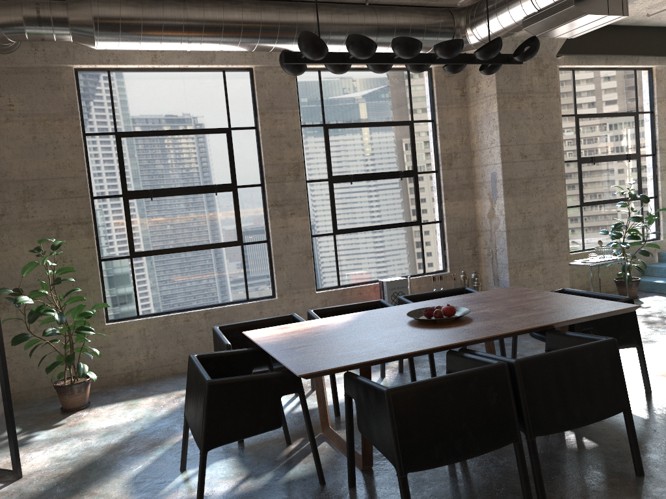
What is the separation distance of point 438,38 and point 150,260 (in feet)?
12.7

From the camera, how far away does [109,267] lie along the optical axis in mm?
5814

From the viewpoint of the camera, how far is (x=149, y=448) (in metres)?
4.11

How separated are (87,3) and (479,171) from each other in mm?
4640

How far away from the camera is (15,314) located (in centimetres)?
546

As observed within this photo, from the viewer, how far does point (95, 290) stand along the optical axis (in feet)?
18.7

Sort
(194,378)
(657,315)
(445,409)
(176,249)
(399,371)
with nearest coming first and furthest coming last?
(445,409) < (194,378) < (399,371) < (176,249) < (657,315)

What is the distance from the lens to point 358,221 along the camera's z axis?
6.81 meters

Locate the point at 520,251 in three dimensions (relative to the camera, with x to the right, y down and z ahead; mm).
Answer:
(2244, 27, 6898)

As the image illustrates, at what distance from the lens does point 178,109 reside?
5999 mm

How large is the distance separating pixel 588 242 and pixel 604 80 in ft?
7.50

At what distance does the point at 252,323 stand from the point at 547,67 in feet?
15.9

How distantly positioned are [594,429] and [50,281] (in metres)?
4.47

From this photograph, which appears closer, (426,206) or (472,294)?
(472,294)

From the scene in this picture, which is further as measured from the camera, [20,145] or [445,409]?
[20,145]

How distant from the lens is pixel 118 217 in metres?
5.83

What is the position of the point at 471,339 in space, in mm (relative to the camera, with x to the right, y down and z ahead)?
(807, 524, 3353)

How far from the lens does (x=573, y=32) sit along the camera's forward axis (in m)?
5.61

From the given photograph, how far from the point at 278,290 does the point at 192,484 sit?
307 cm

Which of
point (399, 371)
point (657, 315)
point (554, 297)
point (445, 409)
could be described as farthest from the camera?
point (657, 315)

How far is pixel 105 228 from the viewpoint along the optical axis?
5784 millimetres

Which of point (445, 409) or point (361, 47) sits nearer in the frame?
point (445, 409)

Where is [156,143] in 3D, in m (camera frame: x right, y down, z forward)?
(-1.82, -1.09, 5.93)
